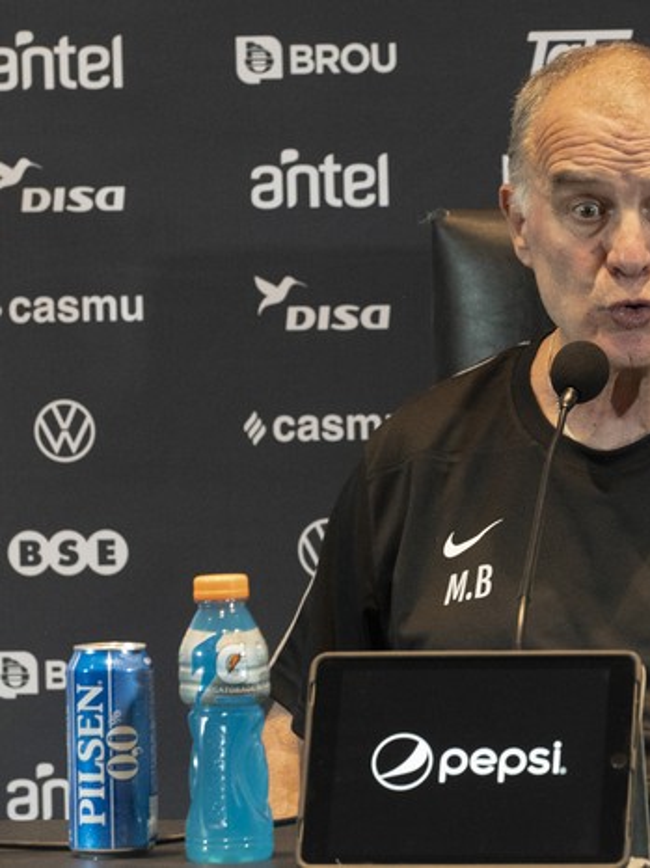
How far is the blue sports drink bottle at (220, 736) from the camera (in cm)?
614.5
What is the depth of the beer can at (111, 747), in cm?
616.7
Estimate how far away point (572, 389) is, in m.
6.37
